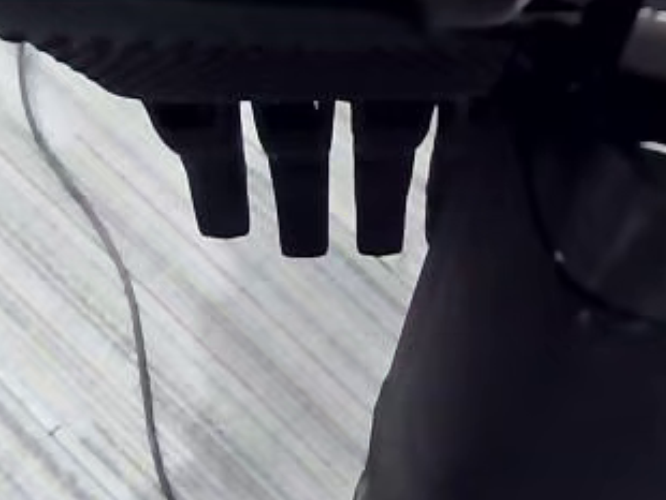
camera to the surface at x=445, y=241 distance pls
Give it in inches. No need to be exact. 3
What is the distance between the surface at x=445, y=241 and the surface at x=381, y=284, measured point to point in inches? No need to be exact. 24
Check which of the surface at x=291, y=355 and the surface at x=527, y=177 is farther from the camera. surface at x=291, y=355
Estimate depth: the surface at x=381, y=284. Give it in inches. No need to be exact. 27
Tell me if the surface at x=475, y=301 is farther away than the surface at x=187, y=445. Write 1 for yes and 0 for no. 0
